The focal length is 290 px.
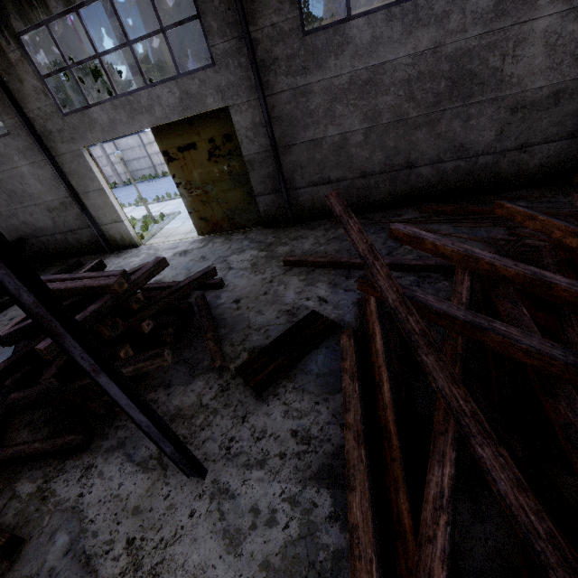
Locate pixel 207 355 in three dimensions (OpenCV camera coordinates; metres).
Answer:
(-1.64, 1.33, 5.79)

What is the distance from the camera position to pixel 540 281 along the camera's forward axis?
3717 millimetres

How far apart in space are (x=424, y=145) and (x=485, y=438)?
311 inches

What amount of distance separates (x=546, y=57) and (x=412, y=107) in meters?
2.88

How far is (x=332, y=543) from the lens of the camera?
9.93 feet

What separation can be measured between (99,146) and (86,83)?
23.6 feet

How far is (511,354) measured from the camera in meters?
3.05

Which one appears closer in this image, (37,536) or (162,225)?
(37,536)

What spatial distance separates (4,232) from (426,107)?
56.6ft

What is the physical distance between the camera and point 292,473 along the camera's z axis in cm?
366

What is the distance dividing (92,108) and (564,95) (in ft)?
42.4

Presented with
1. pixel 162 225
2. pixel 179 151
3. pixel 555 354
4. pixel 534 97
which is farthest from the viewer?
pixel 162 225

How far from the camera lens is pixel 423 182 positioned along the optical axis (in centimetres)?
863

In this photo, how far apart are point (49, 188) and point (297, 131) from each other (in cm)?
982

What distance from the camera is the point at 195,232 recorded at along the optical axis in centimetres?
1222

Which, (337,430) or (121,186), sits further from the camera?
(121,186)

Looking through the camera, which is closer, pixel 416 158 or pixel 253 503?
pixel 253 503

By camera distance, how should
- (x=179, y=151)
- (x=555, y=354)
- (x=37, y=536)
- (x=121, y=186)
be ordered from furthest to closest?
(x=121, y=186)
(x=179, y=151)
(x=37, y=536)
(x=555, y=354)

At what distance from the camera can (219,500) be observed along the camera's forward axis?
3.60 metres

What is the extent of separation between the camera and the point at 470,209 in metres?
7.71

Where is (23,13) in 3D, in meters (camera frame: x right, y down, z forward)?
(-7.20, -7.47, 7.85)

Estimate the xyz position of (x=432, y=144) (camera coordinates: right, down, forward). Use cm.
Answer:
(397, -399, 801)

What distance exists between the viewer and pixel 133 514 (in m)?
3.71
